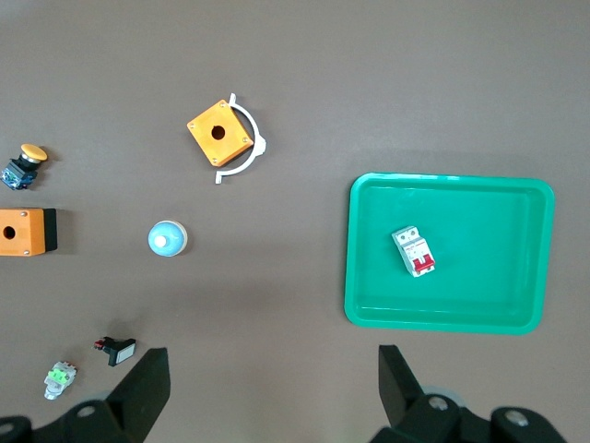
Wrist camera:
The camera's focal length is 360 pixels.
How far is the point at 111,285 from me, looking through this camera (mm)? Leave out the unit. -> 654
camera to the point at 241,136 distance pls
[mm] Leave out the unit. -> 554
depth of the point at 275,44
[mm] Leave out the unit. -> 594
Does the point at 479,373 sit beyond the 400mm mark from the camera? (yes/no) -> yes
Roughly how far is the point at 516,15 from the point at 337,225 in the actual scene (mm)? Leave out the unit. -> 446
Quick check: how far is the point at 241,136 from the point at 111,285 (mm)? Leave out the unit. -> 373
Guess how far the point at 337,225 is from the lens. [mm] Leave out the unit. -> 623
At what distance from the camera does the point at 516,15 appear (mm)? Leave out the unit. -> 571
